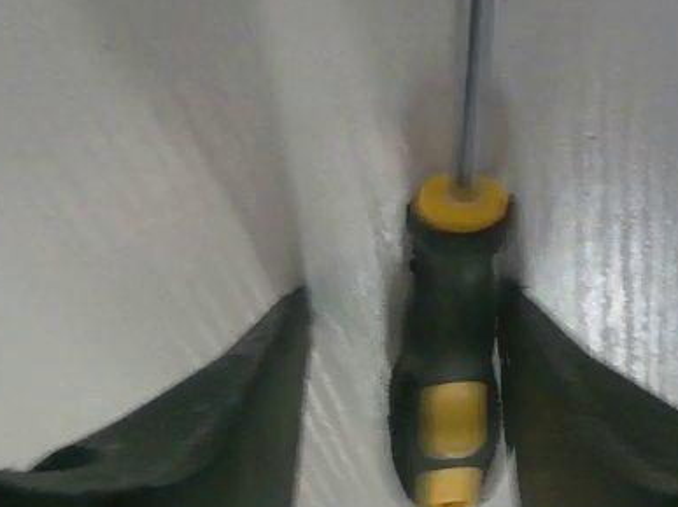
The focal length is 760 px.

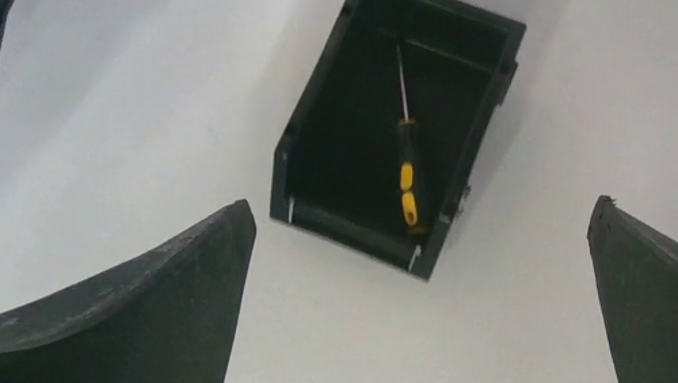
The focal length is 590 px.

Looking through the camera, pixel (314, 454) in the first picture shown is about 200mm away.
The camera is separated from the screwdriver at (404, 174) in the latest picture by 420mm.
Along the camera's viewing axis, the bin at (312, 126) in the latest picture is 402mm out.
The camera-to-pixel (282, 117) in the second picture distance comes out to 458mm.
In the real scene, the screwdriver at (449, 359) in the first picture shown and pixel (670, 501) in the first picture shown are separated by 97mm, point to point.
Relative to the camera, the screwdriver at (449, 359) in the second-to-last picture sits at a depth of 144mm.
